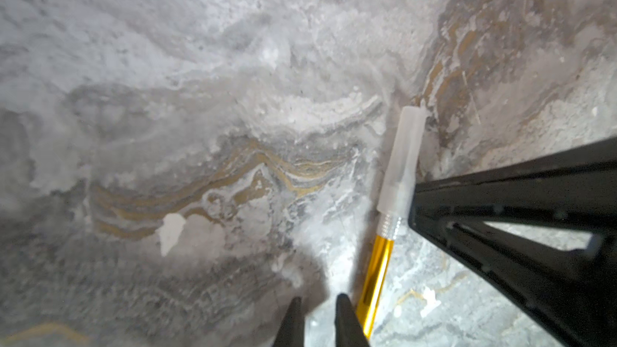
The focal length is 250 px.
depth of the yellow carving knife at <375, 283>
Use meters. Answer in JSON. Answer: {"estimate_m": 0.10}
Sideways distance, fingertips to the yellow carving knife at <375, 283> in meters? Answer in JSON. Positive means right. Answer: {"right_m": 0.02}
